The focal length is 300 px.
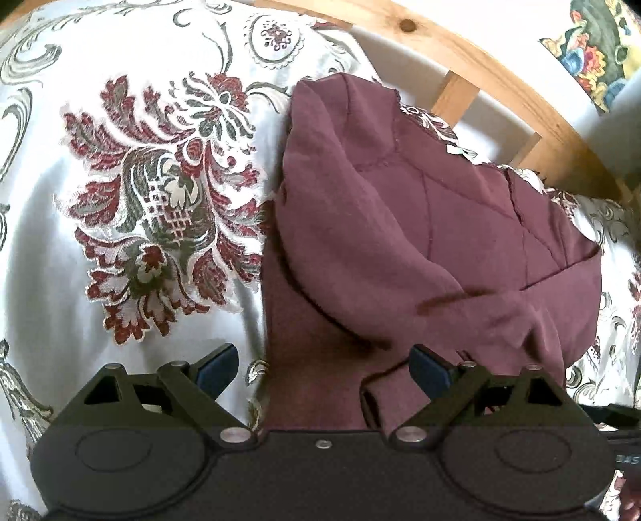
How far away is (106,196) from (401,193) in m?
0.243

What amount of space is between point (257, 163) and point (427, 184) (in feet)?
0.594

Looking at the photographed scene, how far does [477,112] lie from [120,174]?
1.506 ft

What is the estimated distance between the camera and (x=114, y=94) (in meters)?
0.118

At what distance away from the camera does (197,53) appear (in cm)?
16.4

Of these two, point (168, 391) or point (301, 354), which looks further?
point (301, 354)

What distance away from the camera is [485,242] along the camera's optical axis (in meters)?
0.280

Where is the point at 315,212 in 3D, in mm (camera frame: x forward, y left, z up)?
(206, 8, 45)

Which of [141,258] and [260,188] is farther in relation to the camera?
[260,188]

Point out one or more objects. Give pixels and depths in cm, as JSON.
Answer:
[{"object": "floral bedspread", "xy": [132, 192], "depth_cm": 13.4}, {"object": "maroon garment", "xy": [421, 225], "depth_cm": 26.5}]

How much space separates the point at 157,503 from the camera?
0.035 metres

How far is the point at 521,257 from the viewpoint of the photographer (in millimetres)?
287

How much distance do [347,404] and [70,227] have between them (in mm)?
185

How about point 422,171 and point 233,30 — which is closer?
point 233,30

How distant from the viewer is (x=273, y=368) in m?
0.178

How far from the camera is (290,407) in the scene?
166mm

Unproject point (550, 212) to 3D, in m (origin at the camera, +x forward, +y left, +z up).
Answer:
(0.356, -0.338, 0.099)

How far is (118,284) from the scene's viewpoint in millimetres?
129
